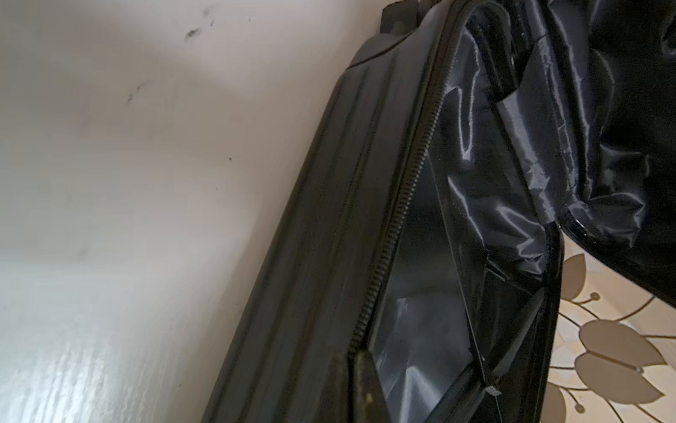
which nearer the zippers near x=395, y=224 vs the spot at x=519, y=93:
zippers near x=395, y=224
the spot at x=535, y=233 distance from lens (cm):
28.9
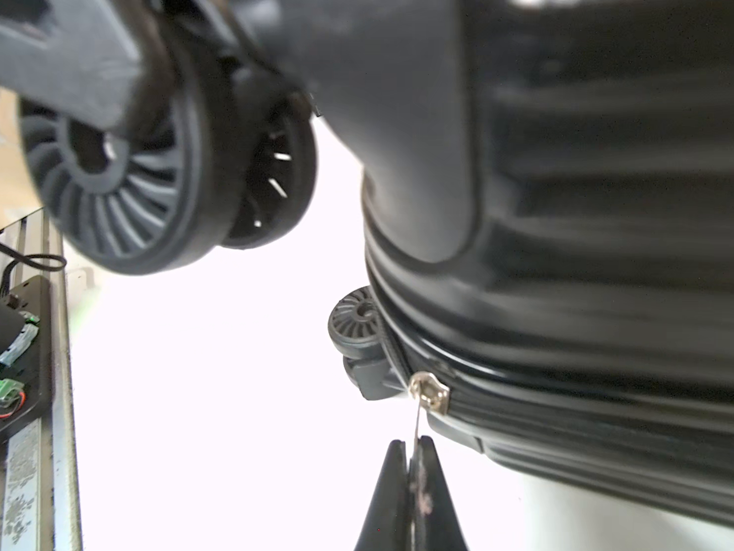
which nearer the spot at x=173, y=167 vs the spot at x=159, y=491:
spot at x=173, y=167
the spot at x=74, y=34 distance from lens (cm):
6.8
